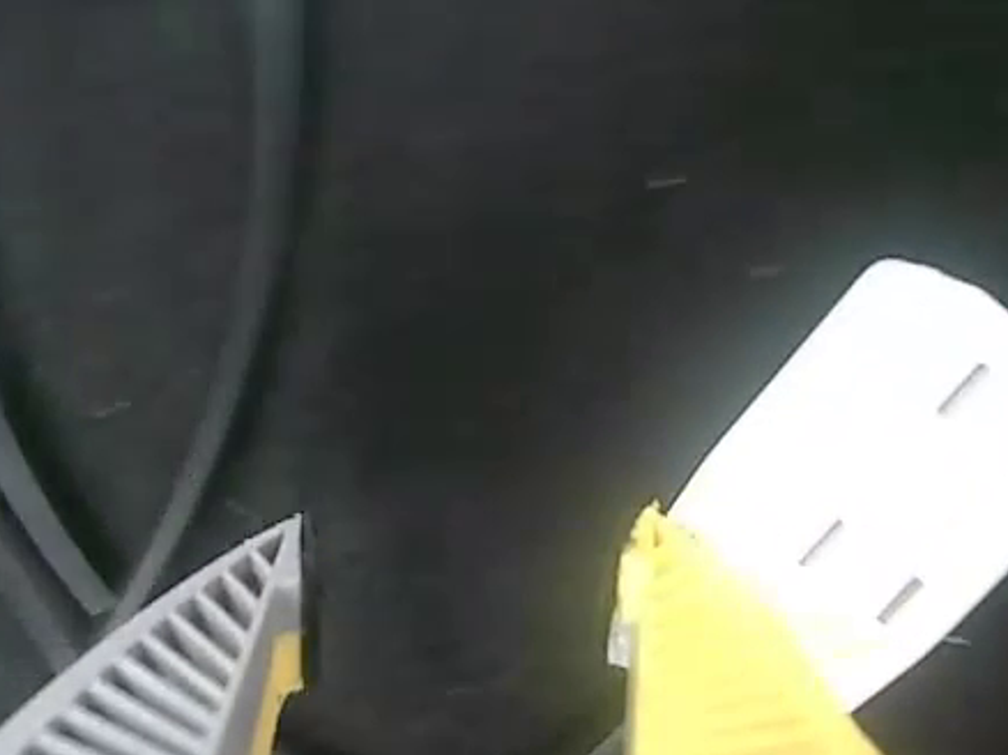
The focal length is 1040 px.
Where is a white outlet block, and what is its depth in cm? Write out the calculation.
Pixel: (884, 470)
Edge pixels: (787, 363), (1004, 576)
Span in pixels = √((1004 - 787)² + (576 - 363)²) = 304 px
Physical span ≈ 3.7 cm
Depth = focal length · physical span / span in pixels = 1040 · 3.7 / 304 = 12.7 cm
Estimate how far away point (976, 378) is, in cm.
12.4
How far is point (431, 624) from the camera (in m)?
0.139
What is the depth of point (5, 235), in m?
0.126
